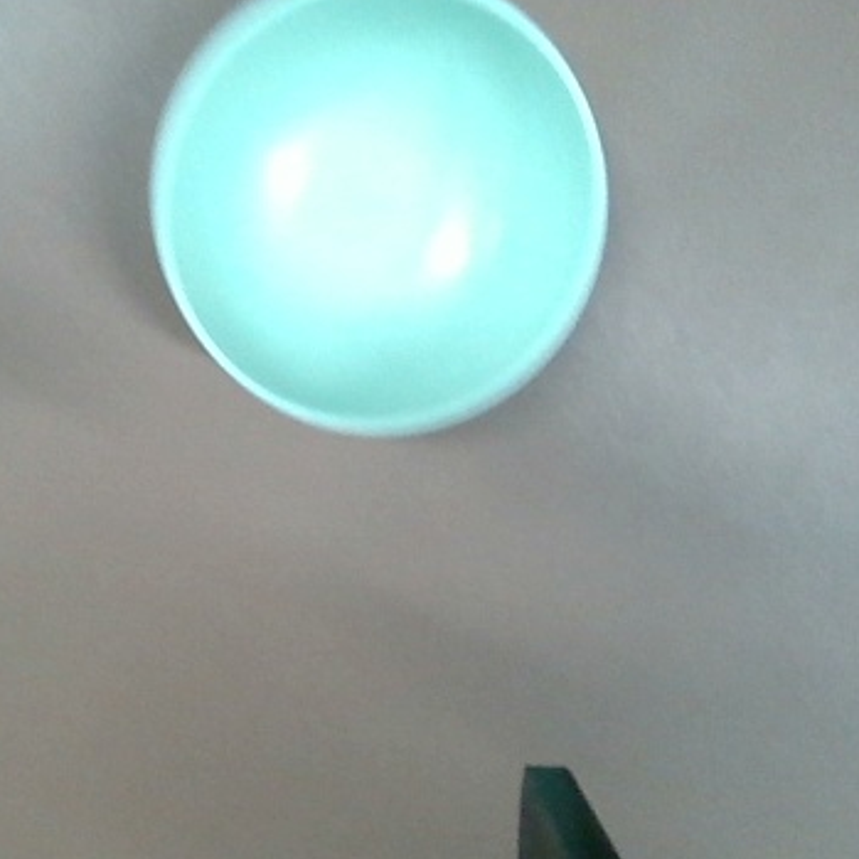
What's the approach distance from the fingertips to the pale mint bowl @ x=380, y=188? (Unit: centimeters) 18.0 cm.
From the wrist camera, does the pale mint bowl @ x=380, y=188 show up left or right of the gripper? Right.
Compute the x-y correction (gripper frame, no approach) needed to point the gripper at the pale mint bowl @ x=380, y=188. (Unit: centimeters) Right: 3.8 cm / up: 14.0 cm.
